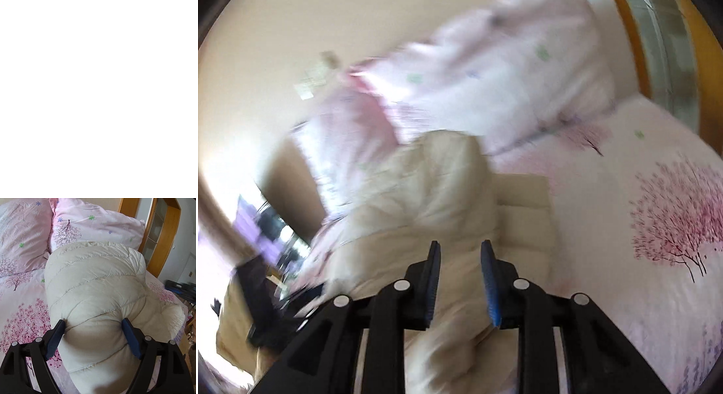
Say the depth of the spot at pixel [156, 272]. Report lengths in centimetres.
I'd estimate 147 centimetres.
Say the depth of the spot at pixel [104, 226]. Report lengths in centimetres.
I'd estimate 32 centimetres.
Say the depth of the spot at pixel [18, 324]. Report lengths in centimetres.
I'd estimate 14 centimetres.
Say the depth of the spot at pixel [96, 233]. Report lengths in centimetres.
I'd estimate 35 centimetres.
